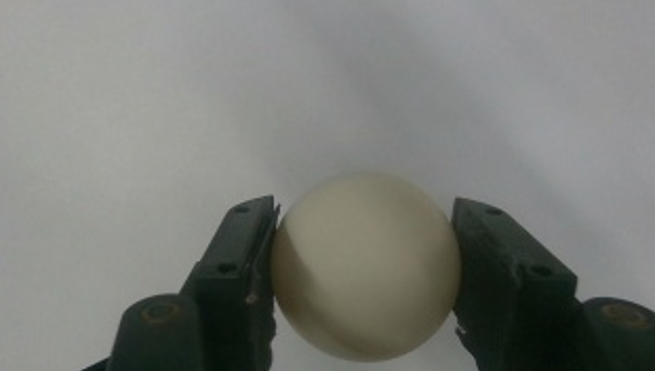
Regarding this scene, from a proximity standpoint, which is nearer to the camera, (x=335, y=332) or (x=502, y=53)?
(x=335, y=332)

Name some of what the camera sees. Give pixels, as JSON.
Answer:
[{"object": "cream-white ball", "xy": [367, 279]}]

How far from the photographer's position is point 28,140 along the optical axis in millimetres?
197

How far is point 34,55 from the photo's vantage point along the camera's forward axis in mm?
201

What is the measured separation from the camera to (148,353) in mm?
60

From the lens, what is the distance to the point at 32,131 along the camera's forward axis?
7.78 inches

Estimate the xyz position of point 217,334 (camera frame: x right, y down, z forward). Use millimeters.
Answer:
(-18, 25, 75)

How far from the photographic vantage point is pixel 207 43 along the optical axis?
0.206m

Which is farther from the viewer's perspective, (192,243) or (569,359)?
(192,243)

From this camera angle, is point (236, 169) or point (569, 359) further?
point (236, 169)

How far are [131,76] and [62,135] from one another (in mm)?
40

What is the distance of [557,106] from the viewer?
8.40 inches

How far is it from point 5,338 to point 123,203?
0.077 metres

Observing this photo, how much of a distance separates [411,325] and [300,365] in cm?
12.4

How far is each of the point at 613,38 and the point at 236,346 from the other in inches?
8.91

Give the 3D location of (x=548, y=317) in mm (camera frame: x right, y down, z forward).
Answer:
(36, 21, 73)

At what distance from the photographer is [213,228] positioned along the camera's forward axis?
199mm

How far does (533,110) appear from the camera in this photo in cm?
21.3
